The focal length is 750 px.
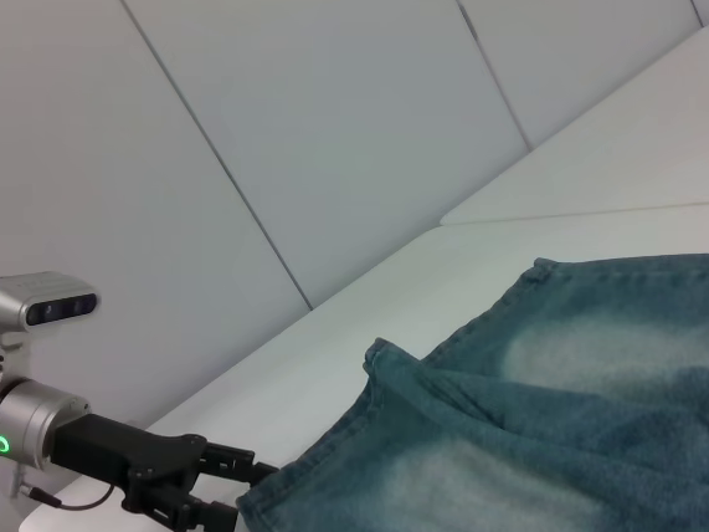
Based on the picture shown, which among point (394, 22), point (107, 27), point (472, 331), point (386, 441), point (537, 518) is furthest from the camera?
point (394, 22)

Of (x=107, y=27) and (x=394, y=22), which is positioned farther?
(x=394, y=22)

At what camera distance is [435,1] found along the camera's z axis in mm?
992

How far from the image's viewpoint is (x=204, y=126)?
0.892 meters

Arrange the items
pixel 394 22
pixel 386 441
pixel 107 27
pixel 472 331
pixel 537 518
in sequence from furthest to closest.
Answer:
pixel 394 22, pixel 107 27, pixel 472 331, pixel 386 441, pixel 537 518

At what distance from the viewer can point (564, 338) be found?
524 millimetres

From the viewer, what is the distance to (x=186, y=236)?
35.11 inches

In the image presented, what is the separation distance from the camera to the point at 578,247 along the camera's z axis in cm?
66.5

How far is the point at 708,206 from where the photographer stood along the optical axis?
599mm

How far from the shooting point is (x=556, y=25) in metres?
1.067

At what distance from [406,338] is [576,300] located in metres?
0.173

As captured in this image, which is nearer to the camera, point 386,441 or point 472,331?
point 386,441

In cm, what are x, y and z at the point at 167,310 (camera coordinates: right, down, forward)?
(-22.2, 5.2, 88.9)

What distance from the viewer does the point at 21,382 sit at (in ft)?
1.814

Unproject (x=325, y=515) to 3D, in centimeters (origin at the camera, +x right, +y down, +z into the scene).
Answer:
(-1.8, 15.7, 47.8)

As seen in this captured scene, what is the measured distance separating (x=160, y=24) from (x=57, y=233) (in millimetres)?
265

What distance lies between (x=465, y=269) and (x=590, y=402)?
38.3cm

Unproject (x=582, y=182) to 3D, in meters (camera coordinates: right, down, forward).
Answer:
(0.248, -0.091, 0.821)

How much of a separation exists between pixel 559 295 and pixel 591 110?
591 mm

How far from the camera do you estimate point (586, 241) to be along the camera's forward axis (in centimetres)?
66.6

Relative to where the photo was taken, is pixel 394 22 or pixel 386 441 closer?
pixel 386 441

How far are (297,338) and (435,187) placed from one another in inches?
11.76

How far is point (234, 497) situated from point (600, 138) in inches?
25.01
